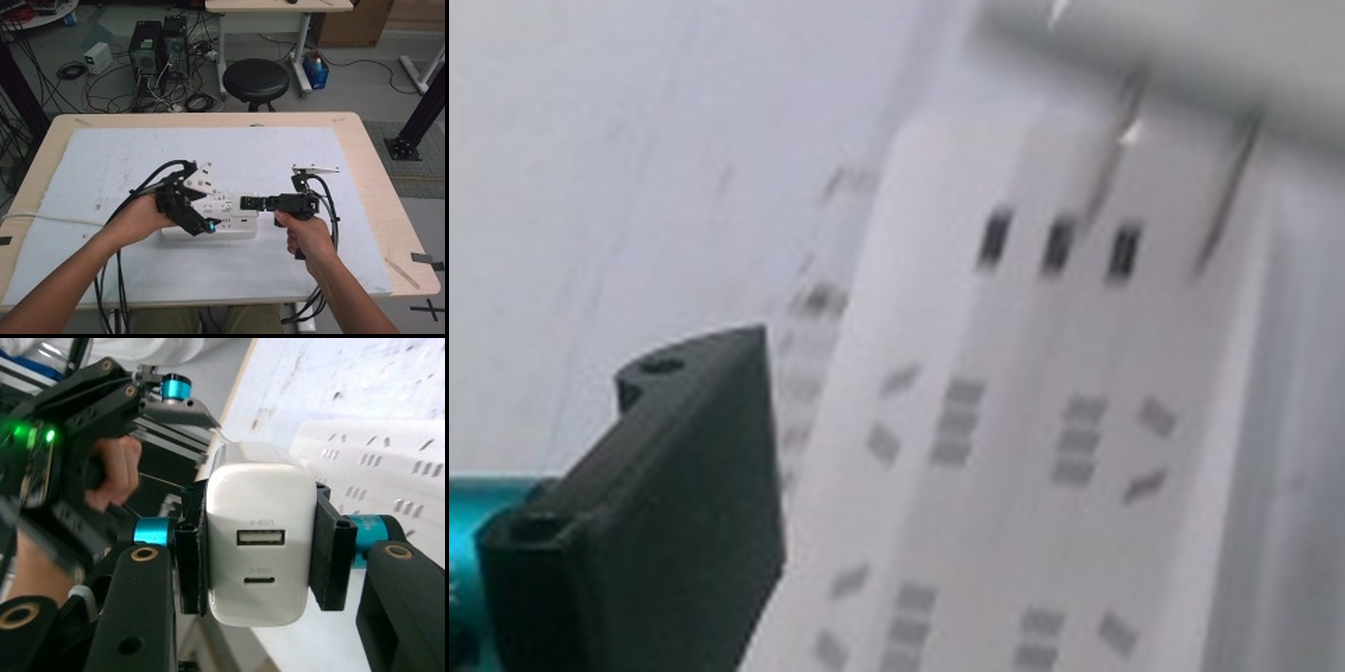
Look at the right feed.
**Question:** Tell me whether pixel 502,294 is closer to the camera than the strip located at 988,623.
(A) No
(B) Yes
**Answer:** (A)

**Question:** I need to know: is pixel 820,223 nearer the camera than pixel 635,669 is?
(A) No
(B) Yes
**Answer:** (A)

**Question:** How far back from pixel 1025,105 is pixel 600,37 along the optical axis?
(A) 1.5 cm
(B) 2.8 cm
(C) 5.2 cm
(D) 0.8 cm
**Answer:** (C)

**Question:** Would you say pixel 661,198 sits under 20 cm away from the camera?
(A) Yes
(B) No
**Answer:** (B)

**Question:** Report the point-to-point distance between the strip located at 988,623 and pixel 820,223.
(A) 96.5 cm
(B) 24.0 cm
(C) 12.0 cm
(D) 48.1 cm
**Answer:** (C)

